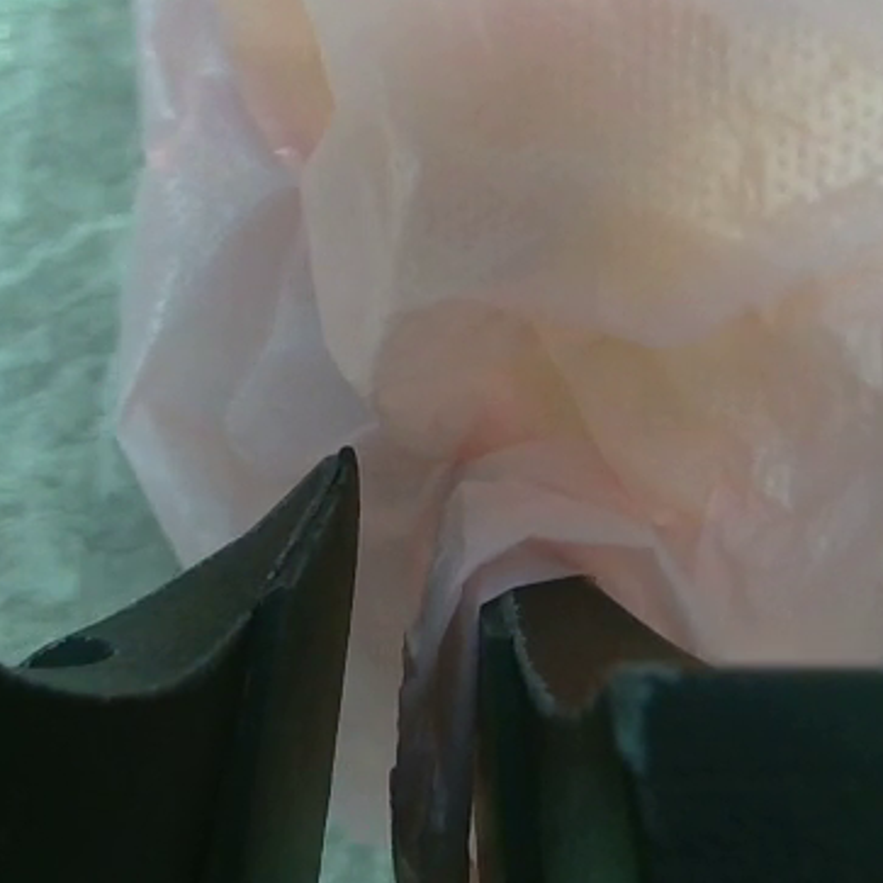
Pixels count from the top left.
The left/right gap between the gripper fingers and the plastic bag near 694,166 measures 5 centimetres to the right.
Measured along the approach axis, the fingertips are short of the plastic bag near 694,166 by 6 centimetres.
